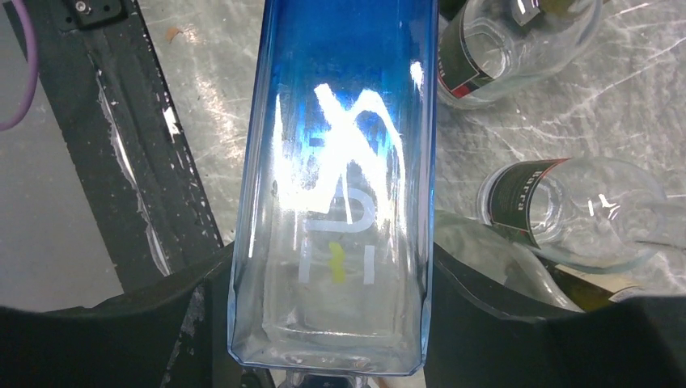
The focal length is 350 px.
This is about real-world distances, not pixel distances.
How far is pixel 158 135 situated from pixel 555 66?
0.379m

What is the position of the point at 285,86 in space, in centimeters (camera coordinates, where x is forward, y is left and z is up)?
(11.3, 2.0, 3.4)

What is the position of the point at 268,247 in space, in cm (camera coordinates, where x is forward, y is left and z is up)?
(10.6, 2.4, -1.7)

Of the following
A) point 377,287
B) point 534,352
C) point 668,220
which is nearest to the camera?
point 534,352

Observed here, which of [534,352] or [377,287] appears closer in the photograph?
[534,352]

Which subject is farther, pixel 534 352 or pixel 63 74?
pixel 63 74

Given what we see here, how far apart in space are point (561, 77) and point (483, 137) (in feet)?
0.370

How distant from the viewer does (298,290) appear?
0.336ft

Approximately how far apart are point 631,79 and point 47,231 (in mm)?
674

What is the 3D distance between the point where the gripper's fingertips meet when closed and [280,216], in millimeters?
46

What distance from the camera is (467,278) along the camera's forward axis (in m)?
0.091

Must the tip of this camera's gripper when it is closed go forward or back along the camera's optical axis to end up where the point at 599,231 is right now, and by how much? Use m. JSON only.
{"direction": "forward", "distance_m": 0.100}

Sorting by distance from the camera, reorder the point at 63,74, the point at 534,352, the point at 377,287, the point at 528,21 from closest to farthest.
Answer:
the point at 534,352, the point at 377,287, the point at 528,21, the point at 63,74

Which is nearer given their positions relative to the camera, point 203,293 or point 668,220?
point 203,293

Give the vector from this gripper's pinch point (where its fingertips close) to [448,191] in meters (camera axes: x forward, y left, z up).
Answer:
(0.248, -0.118, 0.019)

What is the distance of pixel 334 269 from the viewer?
103 millimetres

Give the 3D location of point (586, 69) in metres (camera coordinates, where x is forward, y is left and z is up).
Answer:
(0.396, -0.270, 0.140)

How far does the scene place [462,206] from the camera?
39.9 centimetres

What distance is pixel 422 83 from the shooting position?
0.112m

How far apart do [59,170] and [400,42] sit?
41.9 cm

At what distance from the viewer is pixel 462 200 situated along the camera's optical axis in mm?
398

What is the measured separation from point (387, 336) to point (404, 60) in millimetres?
85

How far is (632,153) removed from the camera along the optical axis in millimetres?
403

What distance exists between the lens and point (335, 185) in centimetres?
10.7

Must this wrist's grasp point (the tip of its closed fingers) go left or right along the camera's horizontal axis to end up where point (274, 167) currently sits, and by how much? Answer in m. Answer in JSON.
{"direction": "left", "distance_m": 0.017}

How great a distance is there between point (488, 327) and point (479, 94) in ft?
0.989

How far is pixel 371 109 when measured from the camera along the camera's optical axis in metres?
0.111
